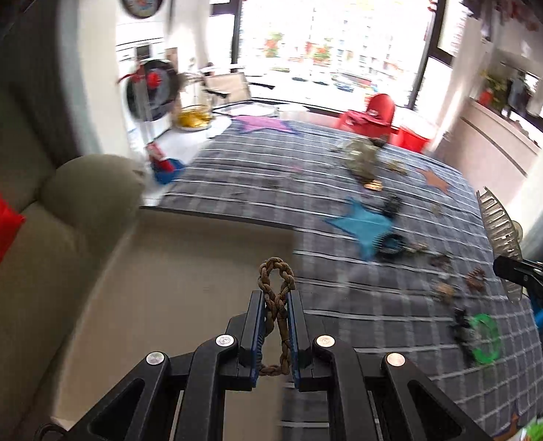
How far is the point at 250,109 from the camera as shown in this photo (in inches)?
59.83

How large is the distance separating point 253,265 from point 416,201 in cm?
35.4

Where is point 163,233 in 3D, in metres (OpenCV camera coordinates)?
(-0.140, 0.014, 0.270)

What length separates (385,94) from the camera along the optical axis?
1.488 meters

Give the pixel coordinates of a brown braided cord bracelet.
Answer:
[276, 282]

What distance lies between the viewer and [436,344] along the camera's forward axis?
0.190m

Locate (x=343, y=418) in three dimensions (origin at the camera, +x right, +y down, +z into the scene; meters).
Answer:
(0.019, 0.051, 0.041)

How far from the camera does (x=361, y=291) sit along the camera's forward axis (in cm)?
24.3

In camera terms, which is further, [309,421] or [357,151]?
[357,151]

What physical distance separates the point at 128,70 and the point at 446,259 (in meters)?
1.781

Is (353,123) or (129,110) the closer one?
(129,110)

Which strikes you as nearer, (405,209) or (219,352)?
(219,352)

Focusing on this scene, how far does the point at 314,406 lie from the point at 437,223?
379mm

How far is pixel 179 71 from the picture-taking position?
1.540m

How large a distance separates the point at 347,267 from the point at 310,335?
201 millimetres

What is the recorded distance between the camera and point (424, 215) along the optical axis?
36.1 centimetres

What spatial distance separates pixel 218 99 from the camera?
54.11 inches

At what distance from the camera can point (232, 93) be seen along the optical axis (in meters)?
1.521
